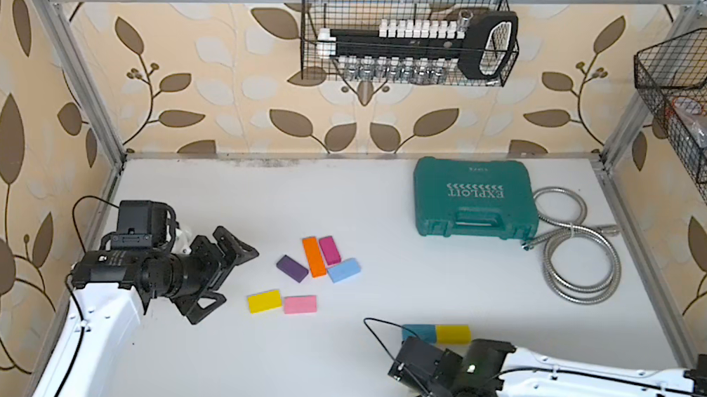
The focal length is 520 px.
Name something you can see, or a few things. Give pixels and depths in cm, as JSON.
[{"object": "green plastic tool case", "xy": [453, 196], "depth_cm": 108.6}, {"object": "magenta block", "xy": [332, 255], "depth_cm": 104.8}, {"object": "black white tool in basket", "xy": [399, 51], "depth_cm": 86.0}, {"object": "orange block", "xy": [311, 244], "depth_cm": 106.6}]
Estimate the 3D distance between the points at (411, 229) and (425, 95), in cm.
29.9
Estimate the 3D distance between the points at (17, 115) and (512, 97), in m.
0.985
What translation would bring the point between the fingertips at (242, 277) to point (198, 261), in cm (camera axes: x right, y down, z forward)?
-4.5, -3.4, -9.1
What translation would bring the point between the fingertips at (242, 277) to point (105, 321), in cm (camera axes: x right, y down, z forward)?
-8.2, 0.3, -30.0
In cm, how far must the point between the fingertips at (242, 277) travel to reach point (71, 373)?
36.1
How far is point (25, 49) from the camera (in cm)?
93.0
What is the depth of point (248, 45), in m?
1.046
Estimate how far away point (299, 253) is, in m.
1.054
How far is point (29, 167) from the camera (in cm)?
91.9
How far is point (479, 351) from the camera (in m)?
0.610
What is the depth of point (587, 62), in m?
1.072
